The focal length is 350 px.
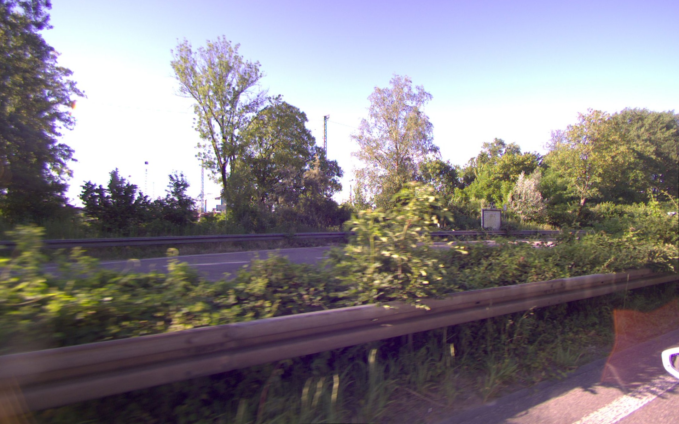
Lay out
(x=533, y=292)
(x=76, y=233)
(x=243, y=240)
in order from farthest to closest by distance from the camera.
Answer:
(x=243, y=240) > (x=76, y=233) > (x=533, y=292)

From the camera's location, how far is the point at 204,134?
35.2m

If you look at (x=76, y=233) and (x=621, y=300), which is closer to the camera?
(x=621, y=300)

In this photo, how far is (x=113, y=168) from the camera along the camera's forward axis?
16.0 metres

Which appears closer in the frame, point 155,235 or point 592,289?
point 592,289

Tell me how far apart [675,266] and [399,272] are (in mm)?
5564

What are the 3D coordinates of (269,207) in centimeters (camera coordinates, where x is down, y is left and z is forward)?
(-40, 452, 2165)

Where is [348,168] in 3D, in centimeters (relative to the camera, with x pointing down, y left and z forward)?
(-381, -52, 2982)

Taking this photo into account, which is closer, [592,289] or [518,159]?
[592,289]

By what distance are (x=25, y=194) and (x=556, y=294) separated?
26.1 meters

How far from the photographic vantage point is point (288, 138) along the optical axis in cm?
3500

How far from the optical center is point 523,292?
405 centimetres

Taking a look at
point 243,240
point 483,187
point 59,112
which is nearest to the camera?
point 243,240

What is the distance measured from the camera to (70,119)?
32127 millimetres

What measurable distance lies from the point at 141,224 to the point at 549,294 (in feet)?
55.4

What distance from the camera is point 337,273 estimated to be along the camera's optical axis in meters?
3.40

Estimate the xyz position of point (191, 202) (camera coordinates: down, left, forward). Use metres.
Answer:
(-0.63, 8.05, 18.59)

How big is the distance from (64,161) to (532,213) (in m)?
42.6

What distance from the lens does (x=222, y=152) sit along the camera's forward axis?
3283cm

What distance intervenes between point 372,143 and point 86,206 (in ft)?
61.5

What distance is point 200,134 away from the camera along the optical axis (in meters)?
38.0

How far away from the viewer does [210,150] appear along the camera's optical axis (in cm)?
3831

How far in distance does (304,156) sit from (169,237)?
71.7 ft
